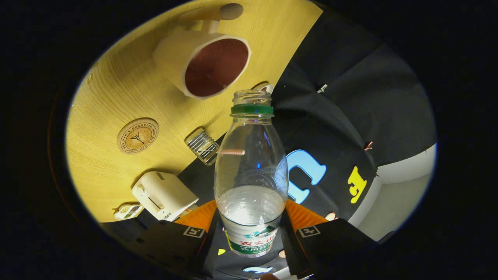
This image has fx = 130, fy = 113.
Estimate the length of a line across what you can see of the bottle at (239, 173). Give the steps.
True size: about 5.7 cm
Edge pixels: (214, 173), (288, 173)
Apparent size = 288 - 214 = 74 px
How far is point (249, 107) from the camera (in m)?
0.088
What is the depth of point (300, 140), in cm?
78.1
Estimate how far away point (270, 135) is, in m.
0.092
